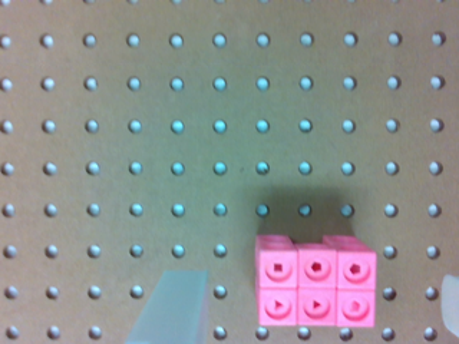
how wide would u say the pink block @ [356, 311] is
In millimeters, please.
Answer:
Maybe 18 mm.
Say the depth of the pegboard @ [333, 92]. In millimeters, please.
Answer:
Roughly 257 mm from the viewpoint.
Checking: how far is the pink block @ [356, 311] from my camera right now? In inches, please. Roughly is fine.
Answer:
Maybe 9 in.
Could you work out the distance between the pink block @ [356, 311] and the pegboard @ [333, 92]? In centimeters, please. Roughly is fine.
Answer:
Approximately 12 cm.
